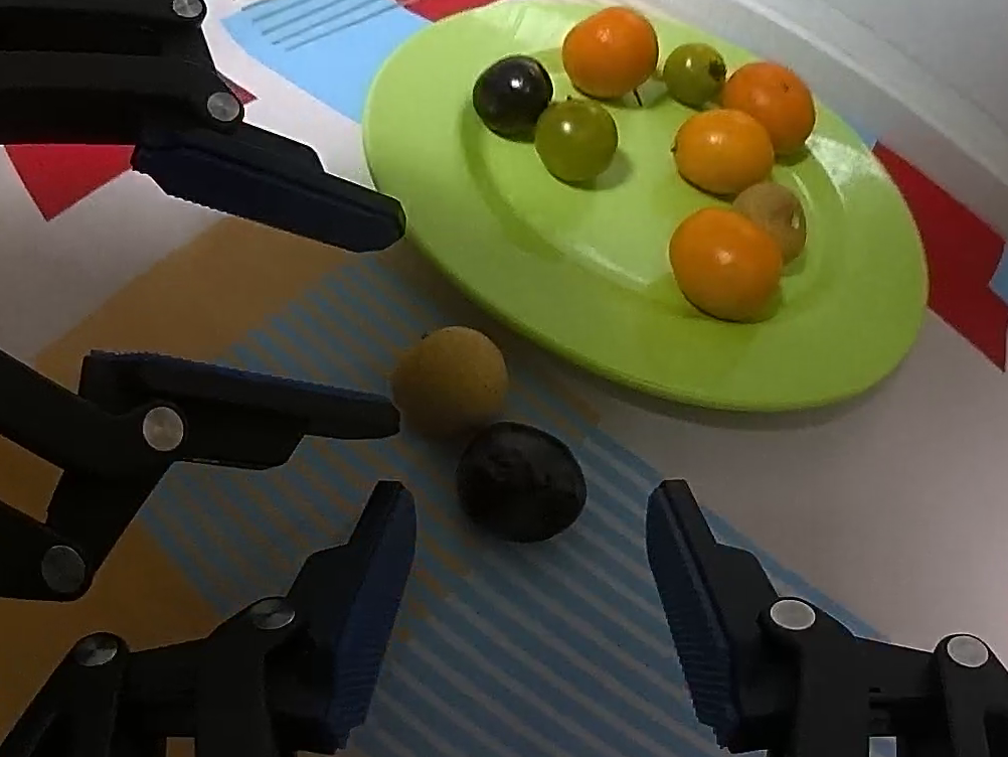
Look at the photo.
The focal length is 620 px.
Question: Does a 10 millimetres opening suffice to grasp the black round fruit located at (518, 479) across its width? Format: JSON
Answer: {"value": false}

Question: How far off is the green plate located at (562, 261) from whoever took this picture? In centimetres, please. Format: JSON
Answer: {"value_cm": 18.2}

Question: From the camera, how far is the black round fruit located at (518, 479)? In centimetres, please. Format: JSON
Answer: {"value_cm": 12.4}

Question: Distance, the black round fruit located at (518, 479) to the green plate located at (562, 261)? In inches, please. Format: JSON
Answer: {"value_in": 3.1}

